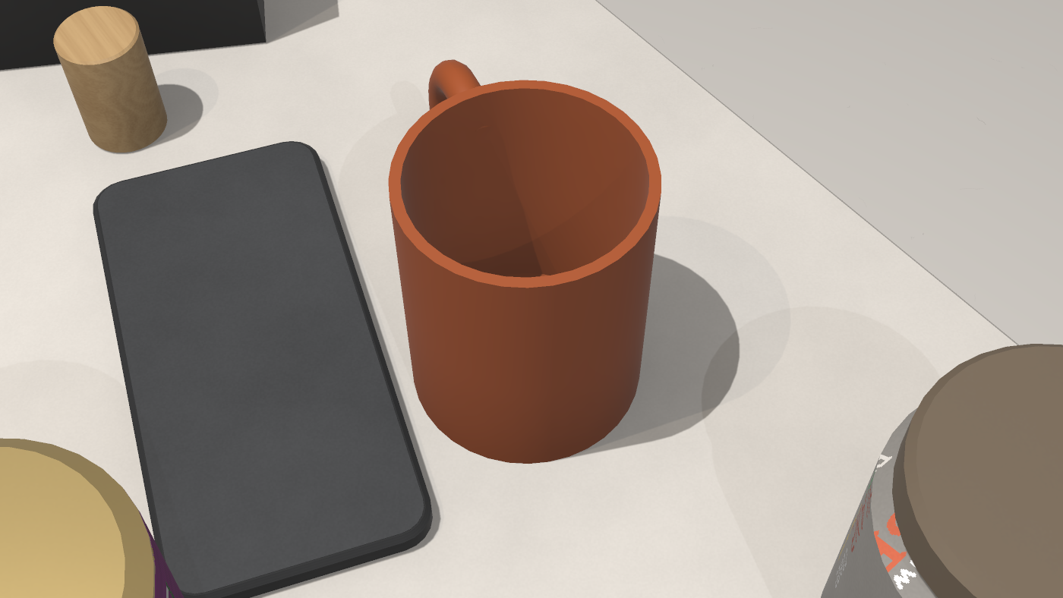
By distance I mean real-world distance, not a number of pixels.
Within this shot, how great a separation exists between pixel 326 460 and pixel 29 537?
0.141 m

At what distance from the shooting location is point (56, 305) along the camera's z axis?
1.360 ft

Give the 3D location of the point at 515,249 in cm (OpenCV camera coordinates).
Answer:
(-0.5, -1.5, 40.6)

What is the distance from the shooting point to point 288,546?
35.8 cm

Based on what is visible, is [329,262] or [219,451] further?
[329,262]

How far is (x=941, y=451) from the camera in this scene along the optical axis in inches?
10.70

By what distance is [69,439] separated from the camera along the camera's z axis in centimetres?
38.7

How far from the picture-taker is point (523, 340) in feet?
1.088

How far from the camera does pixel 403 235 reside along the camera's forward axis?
12.81 inches

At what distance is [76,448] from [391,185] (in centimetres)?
13.0

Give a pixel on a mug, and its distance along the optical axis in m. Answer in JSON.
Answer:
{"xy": [525, 218], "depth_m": 0.395}

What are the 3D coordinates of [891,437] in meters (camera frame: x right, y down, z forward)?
(0.079, 0.030, 0.296)

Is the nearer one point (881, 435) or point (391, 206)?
point (391, 206)

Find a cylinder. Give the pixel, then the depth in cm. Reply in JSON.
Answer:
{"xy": [111, 78], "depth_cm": 42.3}

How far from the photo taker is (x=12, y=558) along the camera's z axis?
0.765ft

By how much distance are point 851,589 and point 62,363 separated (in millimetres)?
237

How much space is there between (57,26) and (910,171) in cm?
117.0

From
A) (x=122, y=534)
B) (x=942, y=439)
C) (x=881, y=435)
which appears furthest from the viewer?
(x=881, y=435)

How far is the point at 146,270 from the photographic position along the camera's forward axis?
1.351 feet
